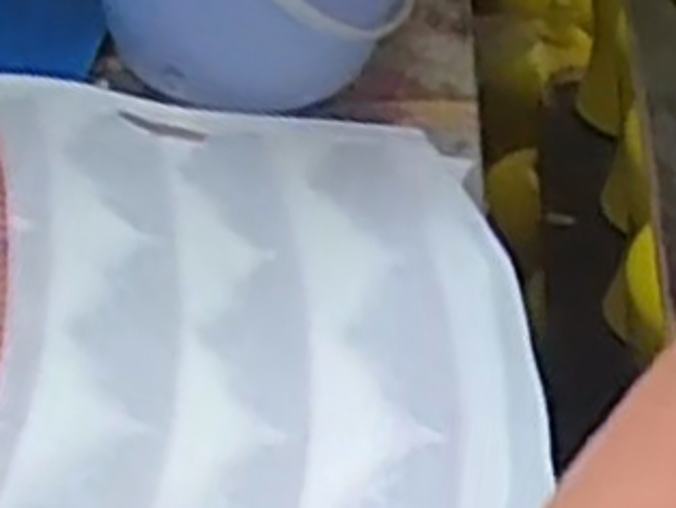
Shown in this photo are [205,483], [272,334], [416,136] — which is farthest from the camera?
[416,136]

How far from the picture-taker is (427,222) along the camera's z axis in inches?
22.81

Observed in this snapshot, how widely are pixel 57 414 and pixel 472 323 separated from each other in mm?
146

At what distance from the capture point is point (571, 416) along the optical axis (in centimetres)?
118.3

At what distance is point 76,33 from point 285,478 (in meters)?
0.258

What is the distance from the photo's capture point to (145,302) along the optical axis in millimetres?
527

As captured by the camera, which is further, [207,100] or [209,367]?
[207,100]

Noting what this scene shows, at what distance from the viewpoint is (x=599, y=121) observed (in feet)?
4.078

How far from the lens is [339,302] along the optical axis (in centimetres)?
54.2

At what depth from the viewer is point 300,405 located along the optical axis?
50.2 centimetres

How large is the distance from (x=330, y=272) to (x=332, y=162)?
57mm

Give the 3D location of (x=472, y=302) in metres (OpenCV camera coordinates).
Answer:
(0.047, 0.017, 0.556)

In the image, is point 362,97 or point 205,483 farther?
point 362,97

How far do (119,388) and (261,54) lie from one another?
15.5 centimetres

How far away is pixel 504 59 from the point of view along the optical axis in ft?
4.204

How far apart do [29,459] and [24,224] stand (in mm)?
96

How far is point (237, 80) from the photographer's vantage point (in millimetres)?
614

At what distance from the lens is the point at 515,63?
1.295m

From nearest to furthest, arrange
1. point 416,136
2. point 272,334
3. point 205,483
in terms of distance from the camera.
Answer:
point 205,483
point 272,334
point 416,136

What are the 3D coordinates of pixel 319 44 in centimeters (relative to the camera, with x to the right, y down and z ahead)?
(-0.7, -7.7, 57.8)

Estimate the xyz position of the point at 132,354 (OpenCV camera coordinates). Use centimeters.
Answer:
(-6.5, 3.2, 50.5)

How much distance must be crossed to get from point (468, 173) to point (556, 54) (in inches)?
33.76

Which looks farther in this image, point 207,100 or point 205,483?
point 207,100
